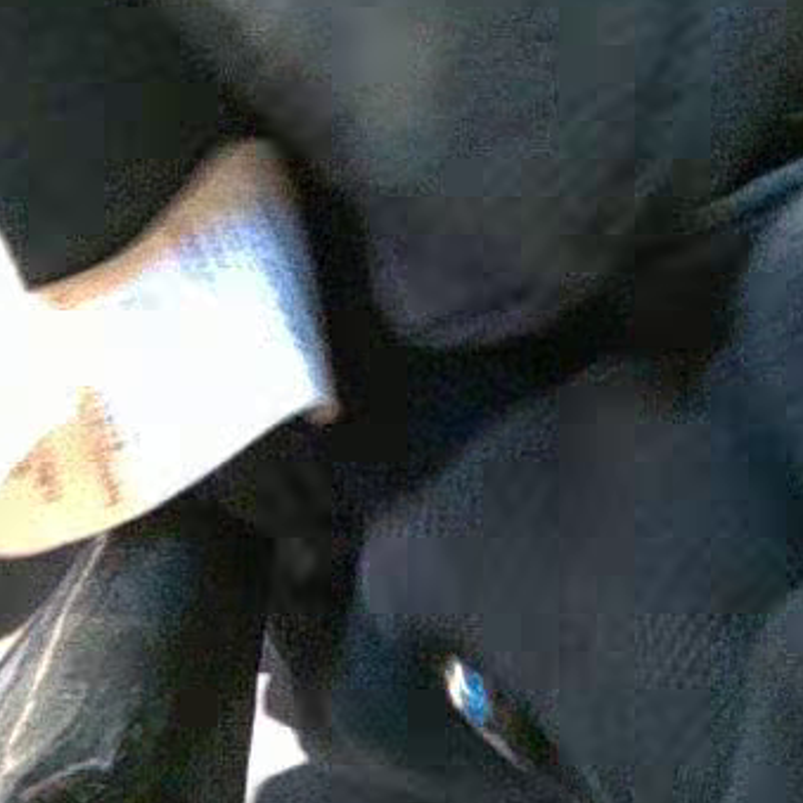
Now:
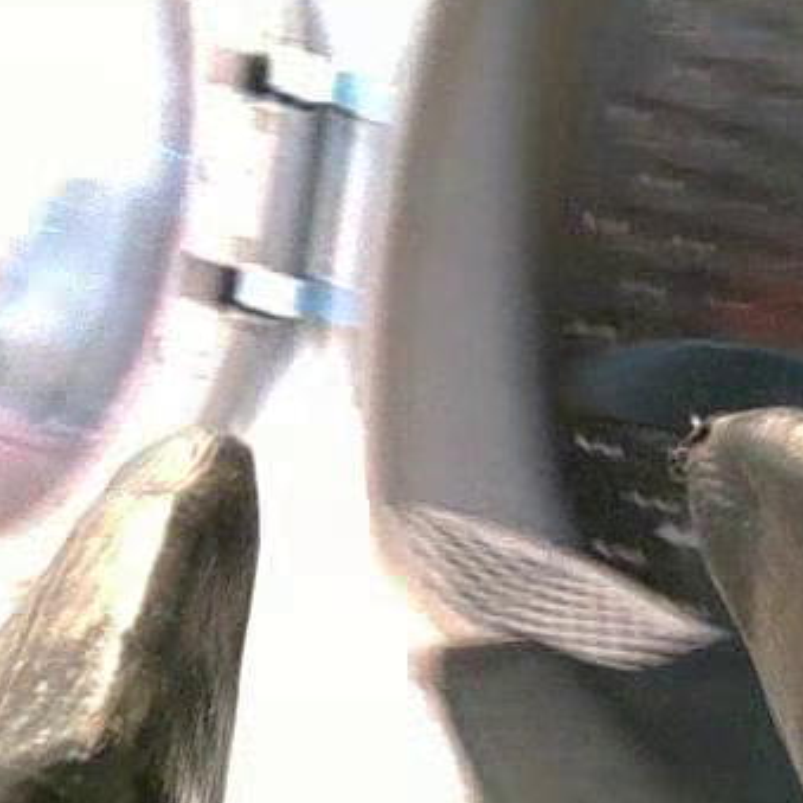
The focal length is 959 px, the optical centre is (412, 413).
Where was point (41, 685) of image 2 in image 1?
on the gripper
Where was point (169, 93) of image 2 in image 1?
out of view
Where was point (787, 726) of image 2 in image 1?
on the gripper
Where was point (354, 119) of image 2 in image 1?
out of view
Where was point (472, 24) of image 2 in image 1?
out of view
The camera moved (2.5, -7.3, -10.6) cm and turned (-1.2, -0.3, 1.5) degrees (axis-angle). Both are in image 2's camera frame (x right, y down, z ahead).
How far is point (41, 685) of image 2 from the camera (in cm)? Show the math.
In image 1: it moves with the camera, so can't triangulate
Depth ~ 5.9 cm
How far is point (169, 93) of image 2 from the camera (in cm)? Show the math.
In image 1: out of view, so can't triangulate
Depth ~ 36.5 cm
